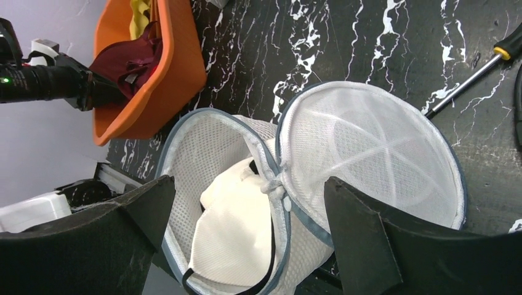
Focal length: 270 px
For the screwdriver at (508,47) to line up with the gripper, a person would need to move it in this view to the left.
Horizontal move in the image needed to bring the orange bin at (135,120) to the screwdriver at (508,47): right.
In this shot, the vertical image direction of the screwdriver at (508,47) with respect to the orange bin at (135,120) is up.
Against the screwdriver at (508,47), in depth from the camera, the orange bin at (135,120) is farther.
